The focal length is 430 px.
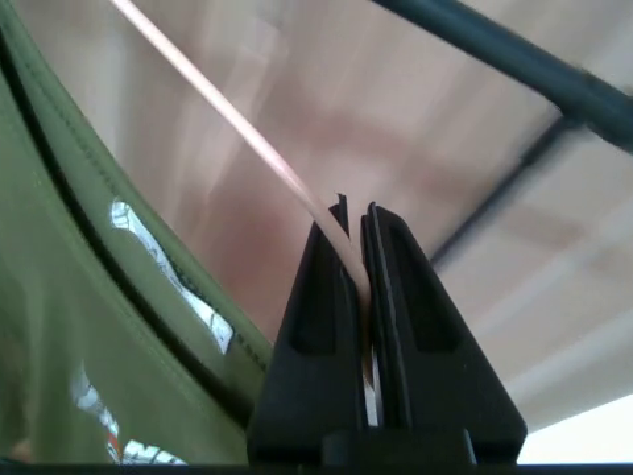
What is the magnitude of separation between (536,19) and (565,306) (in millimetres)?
523

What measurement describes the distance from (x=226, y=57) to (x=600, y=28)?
0.452m

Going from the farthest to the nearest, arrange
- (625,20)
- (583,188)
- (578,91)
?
1. (583,188)
2. (625,20)
3. (578,91)

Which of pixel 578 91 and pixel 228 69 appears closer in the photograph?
pixel 578 91

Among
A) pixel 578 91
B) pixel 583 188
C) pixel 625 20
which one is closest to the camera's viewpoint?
pixel 578 91

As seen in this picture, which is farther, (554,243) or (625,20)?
(554,243)

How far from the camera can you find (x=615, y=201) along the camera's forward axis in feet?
2.019

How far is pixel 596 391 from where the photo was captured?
87.5 centimetres

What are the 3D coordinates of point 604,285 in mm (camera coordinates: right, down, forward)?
(491, 82, 712)

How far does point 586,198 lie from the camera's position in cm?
63.0

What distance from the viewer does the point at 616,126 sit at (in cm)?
25.7

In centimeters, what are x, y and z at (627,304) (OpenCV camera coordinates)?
(53.3, 11.4, 71.6)

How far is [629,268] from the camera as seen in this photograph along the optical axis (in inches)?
26.52

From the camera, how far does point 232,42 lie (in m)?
0.541

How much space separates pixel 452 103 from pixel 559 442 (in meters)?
0.900

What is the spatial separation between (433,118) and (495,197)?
6.98 inches

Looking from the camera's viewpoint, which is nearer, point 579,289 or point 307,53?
point 307,53

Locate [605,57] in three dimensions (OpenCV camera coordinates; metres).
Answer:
(0.344, -0.214, 0.495)

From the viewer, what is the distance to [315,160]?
26.63 inches

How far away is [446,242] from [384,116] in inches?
10.87

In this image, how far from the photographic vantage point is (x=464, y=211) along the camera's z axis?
2.315 feet

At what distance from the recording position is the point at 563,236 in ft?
2.242

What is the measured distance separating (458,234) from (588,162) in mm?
224
